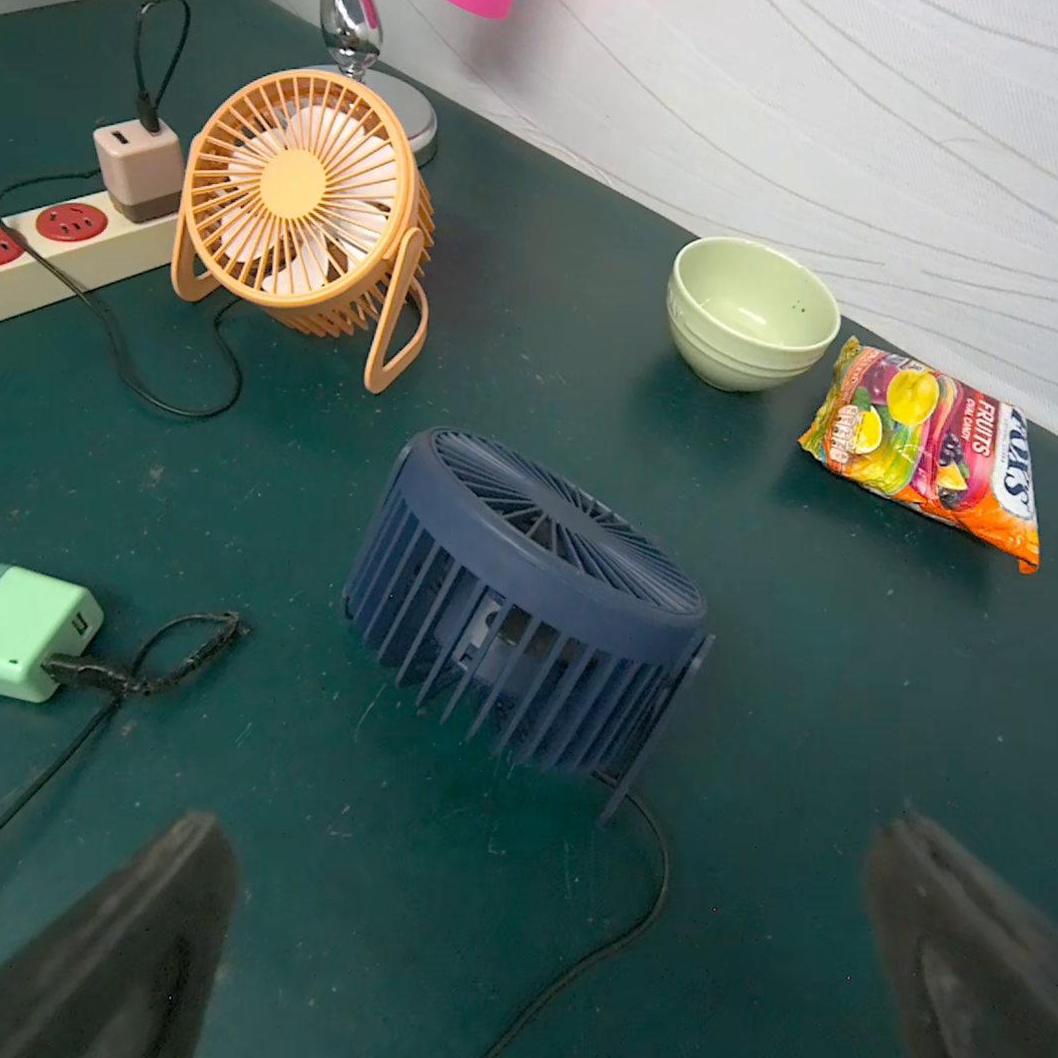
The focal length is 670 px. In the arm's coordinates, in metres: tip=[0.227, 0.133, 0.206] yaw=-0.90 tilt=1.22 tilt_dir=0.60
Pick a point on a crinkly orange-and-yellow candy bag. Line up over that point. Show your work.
Crinkly orange-and-yellow candy bag: pixel (927, 457)
Spot straight below the gripper: (436, 1039)
Error right in the picture ≈ 0.275 m
Error up in the picture ≈ 0.277 m
Picture right, in the arm's axes = (cos(yaw), sin(yaw)) = (cos(-0.90), sin(-0.90)) = (0.622, -0.783)
Picture up, in the arm's axes = (-sin(yaw), cos(yaw)) = (0.783, 0.622)
Move = error right × picture right + error up × picture up = 0.275 × (0.622, -0.783) + 0.277 × (0.783, 0.622) = (0.388, -0.043) m
Target = tip + move = (0.227, 0.133) + (0.388, -0.043) = (0.615, 0.090) m
Length of the move = √(0.388² + (-0.043)²) = 0.390 m
Lined up before moving (within 0.02 m)? 0.390 ≥ 0.02, so no
